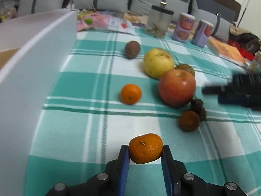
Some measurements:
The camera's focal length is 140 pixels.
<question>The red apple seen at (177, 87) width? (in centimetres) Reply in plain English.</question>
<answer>A gripper closing on the red apple seen at (177, 87) needs an opening of about 6.5cm.</answer>
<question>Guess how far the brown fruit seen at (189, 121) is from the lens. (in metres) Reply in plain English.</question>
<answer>From where the picture was taken, the brown fruit seen at (189, 121) is about 0.204m away.</answer>
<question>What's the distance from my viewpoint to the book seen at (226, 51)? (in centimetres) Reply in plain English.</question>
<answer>The book seen at (226, 51) appears at a camera distance of 55.8cm.</answer>
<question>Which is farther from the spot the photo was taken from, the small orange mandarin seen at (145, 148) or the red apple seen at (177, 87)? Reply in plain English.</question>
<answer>Between the small orange mandarin seen at (145, 148) and the red apple seen at (177, 87), the one lying at greater depth is the red apple.</answer>
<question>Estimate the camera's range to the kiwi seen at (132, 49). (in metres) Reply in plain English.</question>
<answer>Measured from the camera, the kiwi seen at (132, 49) is 0.309m away.</answer>
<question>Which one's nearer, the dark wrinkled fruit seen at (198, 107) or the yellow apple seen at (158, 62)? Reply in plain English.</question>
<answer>Of the dark wrinkled fruit seen at (198, 107) and the yellow apple seen at (158, 62), the shallower in depth is the dark wrinkled fruit.</answer>
